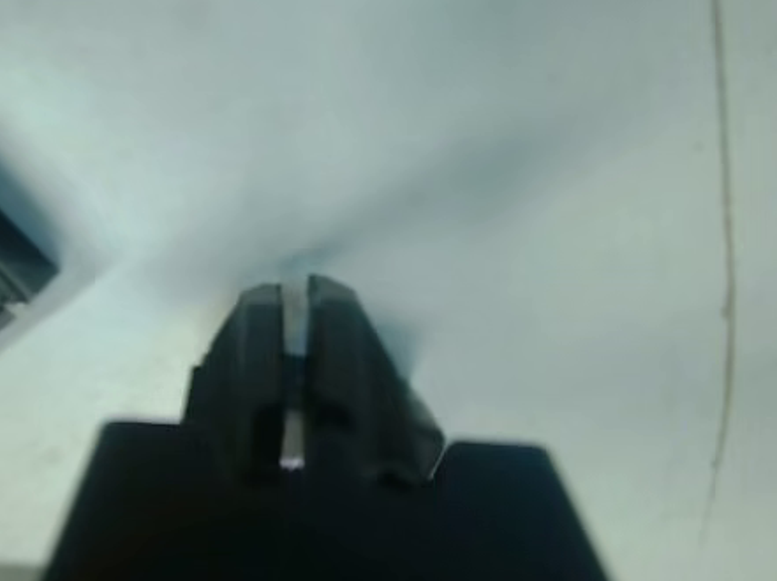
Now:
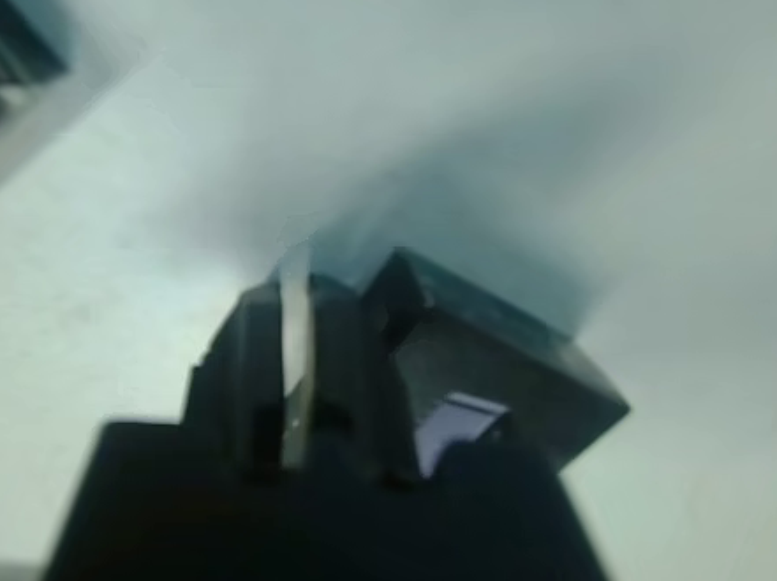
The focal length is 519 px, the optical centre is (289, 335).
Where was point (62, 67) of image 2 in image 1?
[57, 271]
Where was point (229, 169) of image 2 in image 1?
[188, 338]
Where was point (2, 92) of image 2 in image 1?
[10, 307]
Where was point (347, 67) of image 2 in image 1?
[279, 265]
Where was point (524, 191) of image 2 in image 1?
[424, 347]
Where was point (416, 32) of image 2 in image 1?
[330, 241]
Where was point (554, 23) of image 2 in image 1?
[431, 232]
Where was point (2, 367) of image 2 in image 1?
out of view
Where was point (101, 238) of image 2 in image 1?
[78, 394]
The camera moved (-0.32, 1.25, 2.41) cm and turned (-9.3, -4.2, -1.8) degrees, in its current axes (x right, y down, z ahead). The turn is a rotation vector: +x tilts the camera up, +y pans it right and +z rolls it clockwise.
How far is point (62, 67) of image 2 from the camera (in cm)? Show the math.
Match in image 1: (57, 271)
Lens distortion: small
With the camera's turn undone = (57, 271) rotated by (9.3, 4.2, 1.8) degrees = (98, 179)
Disparity in y = 179 - 67 = 112 px
Pixels from centre = 179 - 335 = -156 px
Depth = (focal length * move down - pixels from centre * move ahead) / disparity = (519 * 1.25 - (-156) * 2.41) / 112 = (648.75 - (-375.96)) / 112 = 1024.71 / 112 = 9.1 cm
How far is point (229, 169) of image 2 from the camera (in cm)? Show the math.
Match in image 1: (188, 338)
Lens distortion: small
With the camera's turn undone = (188, 338) rotated by (9.3, 4.2, 1.8) degrees = (227, 251)
Disparity in y = 251 - 169 = 82 px
Pixels from centre = 251 - 335 = -84 px
Depth = (focal length * move down - pixels from centre * move ahead) / disparity = (519 * 1.25 - (-84) * 2.41) / 82 = (648.75 - (-202.44)) / 82 = 851.19 / 82 = 10.4 cm
